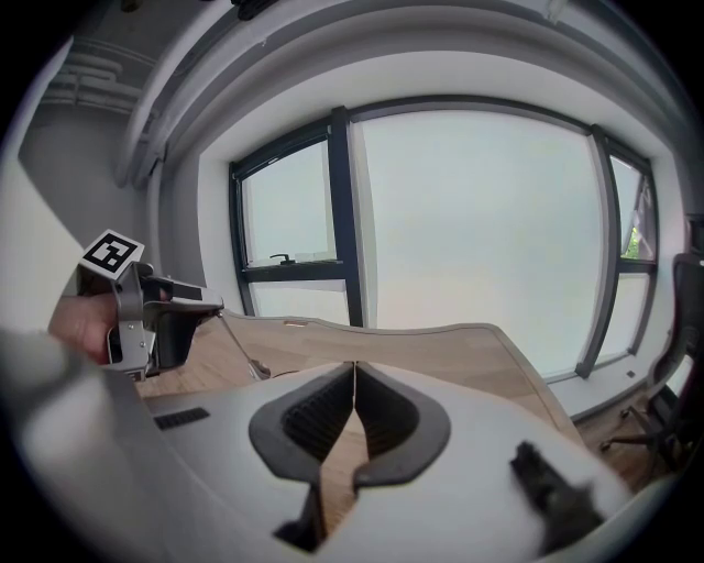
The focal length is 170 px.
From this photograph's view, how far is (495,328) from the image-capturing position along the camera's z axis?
0.405 meters

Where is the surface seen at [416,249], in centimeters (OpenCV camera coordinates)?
(30.9, -15.7, 80.0)

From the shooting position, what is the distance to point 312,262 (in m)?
0.964

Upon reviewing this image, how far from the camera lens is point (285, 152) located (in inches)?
33.48

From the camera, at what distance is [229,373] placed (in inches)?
12.44

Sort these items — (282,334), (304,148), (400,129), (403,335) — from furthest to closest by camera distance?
(304,148) → (400,129) → (282,334) → (403,335)

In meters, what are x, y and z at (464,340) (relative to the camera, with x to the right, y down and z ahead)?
(0.294, 0.161, 0.384)

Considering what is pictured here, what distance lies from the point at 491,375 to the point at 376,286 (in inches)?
27.21

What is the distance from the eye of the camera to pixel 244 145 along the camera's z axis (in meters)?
0.831

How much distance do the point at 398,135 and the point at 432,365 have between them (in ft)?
3.364

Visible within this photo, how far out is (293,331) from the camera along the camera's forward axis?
1.759 ft

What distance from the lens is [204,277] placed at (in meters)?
0.882

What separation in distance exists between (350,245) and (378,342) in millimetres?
502

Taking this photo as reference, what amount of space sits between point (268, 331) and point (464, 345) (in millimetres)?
617

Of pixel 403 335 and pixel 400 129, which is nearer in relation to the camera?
pixel 403 335

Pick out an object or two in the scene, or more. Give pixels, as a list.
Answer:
- spoon [244,348]

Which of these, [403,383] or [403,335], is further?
[403,335]

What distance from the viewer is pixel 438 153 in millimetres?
661
